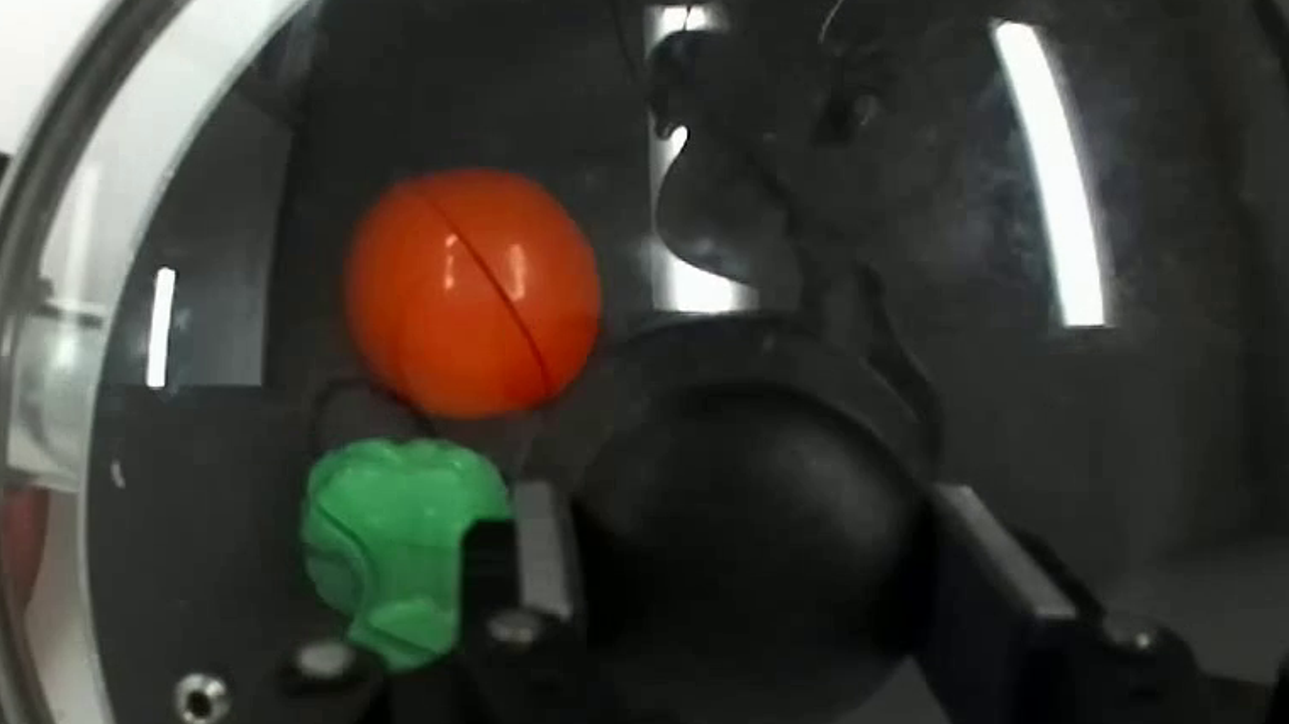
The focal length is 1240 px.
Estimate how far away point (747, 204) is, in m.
0.208
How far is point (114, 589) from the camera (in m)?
0.216
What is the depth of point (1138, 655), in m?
0.123
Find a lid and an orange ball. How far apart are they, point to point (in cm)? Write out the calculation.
Lid: at (1250, 375), depth ≈ 20.3 cm
Orange ball: at (474, 292), depth ≈ 20.8 cm
Offset in the image plane ≈ 12.8 cm
Depth offset = 20.8 - 20.3 = 0.5 cm
Distance = sqrt(offset in the image plane^2 + depth offset^2) = sqrt(12.8^2 + 0.5^2) = 12.8 cm
